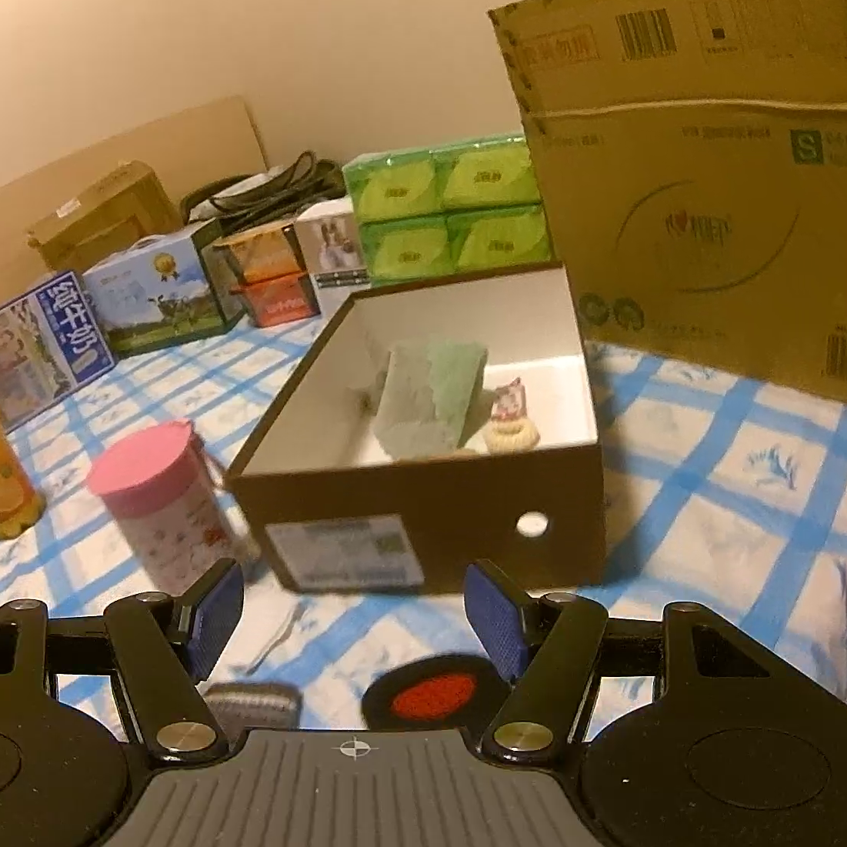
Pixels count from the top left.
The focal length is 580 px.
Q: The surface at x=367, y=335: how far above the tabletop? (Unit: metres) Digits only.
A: 0.061
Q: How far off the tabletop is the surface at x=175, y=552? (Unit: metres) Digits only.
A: 0.062
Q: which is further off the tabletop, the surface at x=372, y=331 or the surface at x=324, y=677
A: surface at x=372, y=331
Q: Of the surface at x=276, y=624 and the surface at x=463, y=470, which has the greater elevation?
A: surface at x=463, y=470
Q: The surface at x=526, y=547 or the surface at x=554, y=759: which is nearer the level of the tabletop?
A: surface at x=526, y=547
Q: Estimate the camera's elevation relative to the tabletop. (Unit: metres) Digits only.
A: 0.309
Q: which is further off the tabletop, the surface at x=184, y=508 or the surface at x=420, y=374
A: surface at x=184, y=508
